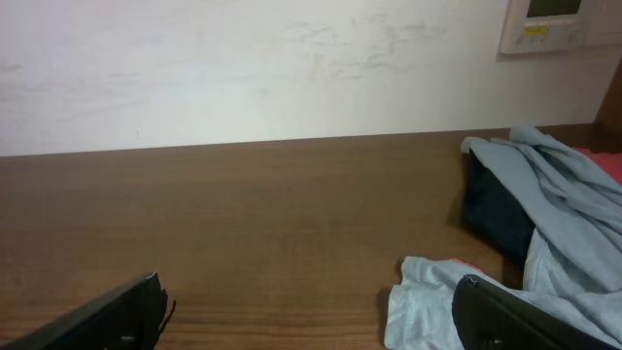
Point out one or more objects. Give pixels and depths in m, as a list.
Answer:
- grey-blue sleeve (418,291): 0.262 m
- small panel (554,23): 0.518 m

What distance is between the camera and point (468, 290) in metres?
0.087

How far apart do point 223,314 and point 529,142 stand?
0.452m

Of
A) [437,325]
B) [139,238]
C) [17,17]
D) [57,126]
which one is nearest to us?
[437,325]

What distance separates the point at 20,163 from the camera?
61.6 cm

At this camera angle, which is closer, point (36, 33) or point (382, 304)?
point (382, 304)

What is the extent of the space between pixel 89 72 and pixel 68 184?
8.15 inches

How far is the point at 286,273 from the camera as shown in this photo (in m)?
0.323

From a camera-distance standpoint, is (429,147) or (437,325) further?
(429,147)

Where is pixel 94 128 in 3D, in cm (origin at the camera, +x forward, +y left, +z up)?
(62.2, 42.5, 9.0)

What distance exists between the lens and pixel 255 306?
0.955ft

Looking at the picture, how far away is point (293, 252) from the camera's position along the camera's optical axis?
35.0cm

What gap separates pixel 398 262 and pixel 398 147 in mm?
286

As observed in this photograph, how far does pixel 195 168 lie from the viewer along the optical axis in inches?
21.48

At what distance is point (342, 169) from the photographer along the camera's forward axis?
1.665 ft

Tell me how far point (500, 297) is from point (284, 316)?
0.236m

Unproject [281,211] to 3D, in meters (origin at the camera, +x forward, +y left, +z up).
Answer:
(0.419, 0.035, -0.050)

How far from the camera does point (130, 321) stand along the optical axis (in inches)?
3.08
